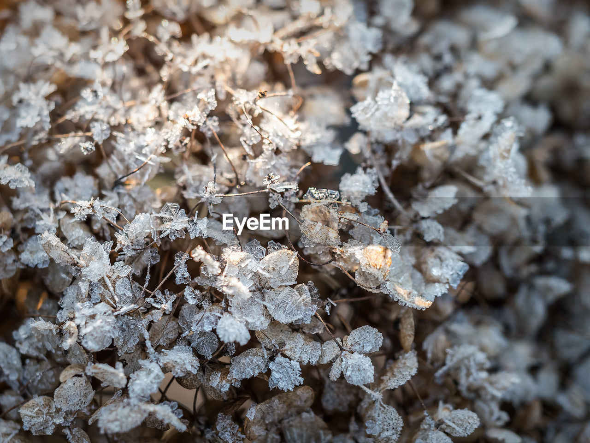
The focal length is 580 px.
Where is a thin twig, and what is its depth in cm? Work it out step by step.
Pixel: (385, 182)
Edges: (367, 140), (410, 219)
Size in pixels = √((410 − 367)² + (219 − 140)²) = 90 px
Actual size ≈ 2.8 cm
Depth = focal length × actual size ÷ size in pixels = 580 × 2.8 ÷ 90 = 18.0 cm
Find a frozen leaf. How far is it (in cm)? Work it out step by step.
Pixel: (120, 417)
Edges: (98, 421), (147, 412)
Size in pixels = √((147 − 98)² + (421 − 412)²) = 50 px
Actual size ≈ 1.3 cm
Depth = focal length × actual size ÷ size in pixels = 580 × 1.3 ÷ 50 = 15.1 cm
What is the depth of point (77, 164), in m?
0.187
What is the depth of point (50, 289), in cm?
17.1
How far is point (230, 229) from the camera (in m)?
0.163
